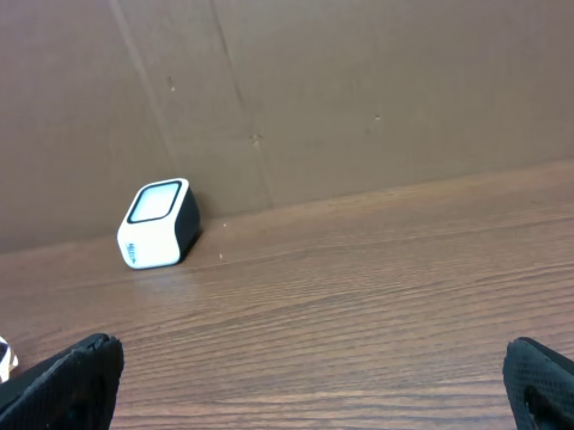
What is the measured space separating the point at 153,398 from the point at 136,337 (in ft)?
0.34

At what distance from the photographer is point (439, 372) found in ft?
0.96

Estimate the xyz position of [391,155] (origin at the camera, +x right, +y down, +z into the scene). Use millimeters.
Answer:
(165, -93, 597)

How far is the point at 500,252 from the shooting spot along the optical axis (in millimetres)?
398

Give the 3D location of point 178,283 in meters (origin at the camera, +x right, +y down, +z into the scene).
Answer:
(-0.140, 0.090, 0.521)

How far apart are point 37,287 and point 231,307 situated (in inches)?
14.40

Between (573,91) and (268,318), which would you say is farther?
(573,91)

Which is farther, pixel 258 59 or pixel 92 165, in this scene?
pixel 92 165

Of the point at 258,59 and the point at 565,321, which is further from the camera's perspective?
the point at 258,59

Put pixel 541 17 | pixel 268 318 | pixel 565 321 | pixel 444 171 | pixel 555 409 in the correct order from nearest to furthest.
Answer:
1. pixel 555 409
2. pixel 565 321
3. pixel 268 318
4. pixel 541 17
5. pixel 444 171

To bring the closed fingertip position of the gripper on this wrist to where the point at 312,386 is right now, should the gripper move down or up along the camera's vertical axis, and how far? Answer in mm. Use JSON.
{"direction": "down", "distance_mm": 105}

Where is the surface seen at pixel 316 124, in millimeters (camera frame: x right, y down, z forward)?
(46, -139, 597)

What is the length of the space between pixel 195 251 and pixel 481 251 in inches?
15.54

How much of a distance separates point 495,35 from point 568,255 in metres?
0.32

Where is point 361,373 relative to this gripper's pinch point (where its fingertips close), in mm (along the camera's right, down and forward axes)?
(53, 95, 217)

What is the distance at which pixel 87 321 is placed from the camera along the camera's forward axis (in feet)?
1.62

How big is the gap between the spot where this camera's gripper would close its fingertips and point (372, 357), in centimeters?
25.2

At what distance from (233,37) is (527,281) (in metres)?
0.49

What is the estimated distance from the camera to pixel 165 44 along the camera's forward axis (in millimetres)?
581

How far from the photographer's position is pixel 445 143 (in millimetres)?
574

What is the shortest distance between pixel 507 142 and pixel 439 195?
135 millimetres

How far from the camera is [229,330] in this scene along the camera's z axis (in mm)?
407

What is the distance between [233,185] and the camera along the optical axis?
2.191 feet

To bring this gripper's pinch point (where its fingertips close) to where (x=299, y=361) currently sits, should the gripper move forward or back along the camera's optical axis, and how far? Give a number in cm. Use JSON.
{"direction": "forward", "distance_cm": 24.8}

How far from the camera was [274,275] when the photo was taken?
0.48m

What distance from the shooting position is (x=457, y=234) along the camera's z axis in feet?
1.48

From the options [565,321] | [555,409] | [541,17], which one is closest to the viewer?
[555,409]
